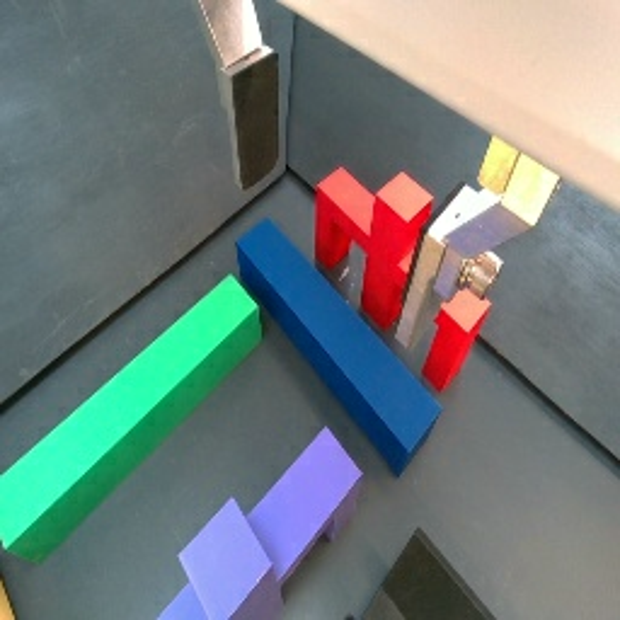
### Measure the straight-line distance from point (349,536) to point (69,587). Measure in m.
0.189

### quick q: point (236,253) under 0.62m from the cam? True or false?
true

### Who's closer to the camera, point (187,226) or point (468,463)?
point (468,463)

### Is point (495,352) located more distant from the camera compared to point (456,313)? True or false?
true

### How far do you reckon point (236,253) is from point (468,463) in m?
0.253

